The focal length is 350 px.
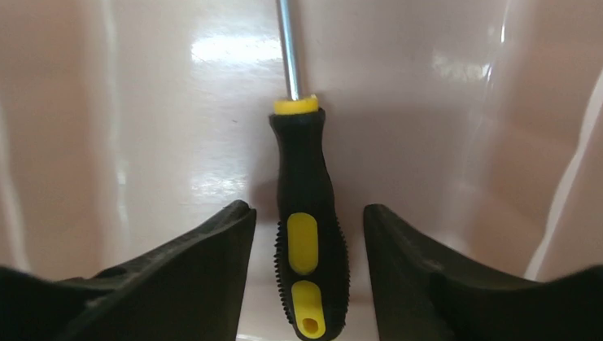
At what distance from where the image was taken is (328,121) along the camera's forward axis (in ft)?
0.462

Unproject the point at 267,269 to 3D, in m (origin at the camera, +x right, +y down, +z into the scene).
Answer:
(-0.016, 0.047, 0.167)

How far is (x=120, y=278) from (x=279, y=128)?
73mm

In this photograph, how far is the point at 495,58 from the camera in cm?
12.6

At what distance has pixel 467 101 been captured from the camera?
13.3cm

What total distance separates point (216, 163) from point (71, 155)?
0.179ft

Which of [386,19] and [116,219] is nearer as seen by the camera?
[386,19]

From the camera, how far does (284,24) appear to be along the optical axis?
5.02 inches

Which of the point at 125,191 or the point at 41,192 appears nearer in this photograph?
the point at 41,192

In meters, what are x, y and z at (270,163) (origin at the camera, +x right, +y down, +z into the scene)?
(-0.013, -0.003, 0.148)

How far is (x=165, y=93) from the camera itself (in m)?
0.141

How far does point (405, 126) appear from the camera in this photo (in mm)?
139

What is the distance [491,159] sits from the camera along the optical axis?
13.7 cm

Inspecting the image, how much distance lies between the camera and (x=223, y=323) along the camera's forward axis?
106 mm

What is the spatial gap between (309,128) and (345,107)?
0.070 ft

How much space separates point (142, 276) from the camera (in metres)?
0.072

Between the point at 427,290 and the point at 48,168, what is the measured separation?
0.134 meters

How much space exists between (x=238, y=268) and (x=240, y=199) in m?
0.037

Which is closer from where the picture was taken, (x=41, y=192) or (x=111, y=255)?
(x=41, y=192)

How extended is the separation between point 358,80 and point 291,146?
0.037 meters

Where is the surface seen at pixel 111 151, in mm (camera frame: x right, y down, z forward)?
(-79, -8, 148)
